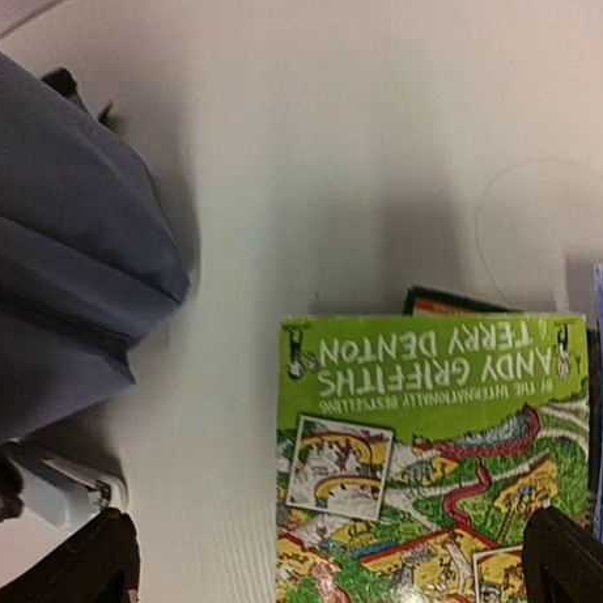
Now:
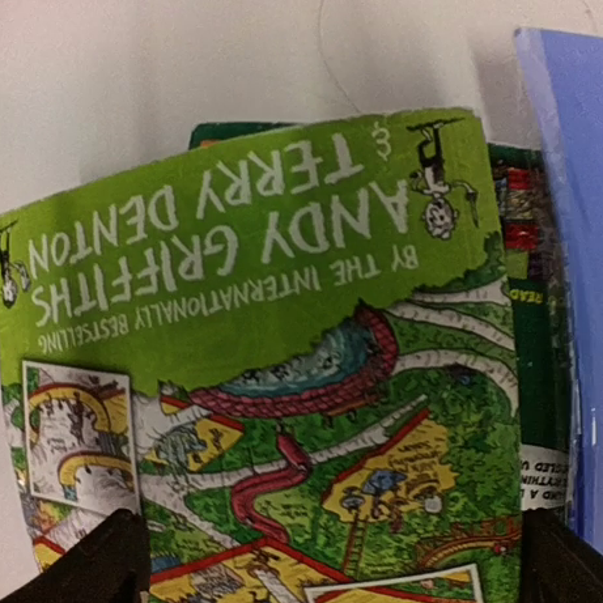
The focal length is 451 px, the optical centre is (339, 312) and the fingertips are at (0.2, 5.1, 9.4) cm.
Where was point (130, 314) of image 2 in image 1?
[399, 397]
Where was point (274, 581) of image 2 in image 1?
[456, 550]
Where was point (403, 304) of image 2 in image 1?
[544, 406]
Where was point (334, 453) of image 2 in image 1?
[504, 475]
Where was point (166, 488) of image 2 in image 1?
[402, 497]
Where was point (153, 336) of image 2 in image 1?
[414, 411]
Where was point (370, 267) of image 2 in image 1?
[531, 387]
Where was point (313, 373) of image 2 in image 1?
[499, 435]
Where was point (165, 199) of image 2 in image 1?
[430, 338]
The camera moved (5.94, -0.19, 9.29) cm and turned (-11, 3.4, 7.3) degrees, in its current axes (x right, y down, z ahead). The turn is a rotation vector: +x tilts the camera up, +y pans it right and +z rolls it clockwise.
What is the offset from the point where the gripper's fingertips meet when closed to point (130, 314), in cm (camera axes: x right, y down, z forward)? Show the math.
In image 1: (399, 397)
Lens distortion: significant, but it mostly cancels in the depth
Corrected for the turn = (399, 397) rotated by (11, -3.4, -7.3) degrees = (376, 303)
Shift in x = 376 − 130 = 246 px
Pixels from centre = 376 − 339 = 37 px
Depth = (focal length × move right − pixels from centre × move ahead) ÷ shift = (451 × 5.94 − 37 × 9.29) ÷ 246 = (2678.94 − 343.73) ÷ 246 = 2335.21 ÷ 246 = 9.5 cm
Right of the camera ≈ -4.8 cm
Down from the camera ≈ 0.1 cm
Offset = (right, down, depth) − fingertips = (-4.8, 0.1, 9.5) − (0.2, 5.1, 9.4) = (-5.0, -5.0, 0.1) cm
Between the fingers? no
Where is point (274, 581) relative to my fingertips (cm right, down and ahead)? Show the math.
In image 1: (456, 550)
Lens distortion: too large to triangulate
Depth ≈ 8.8 cm
Right of the camera ≈ -1.5 cm
Down from the camera ≈ 6.0 cm
Offset = (right, down, depth) − fingertips = (-1.5, 6.0, 8.8) − (0.2, 5.1, 9.4) = (-1.7, 0.9, -0.6) cm
Between the fingers? yes
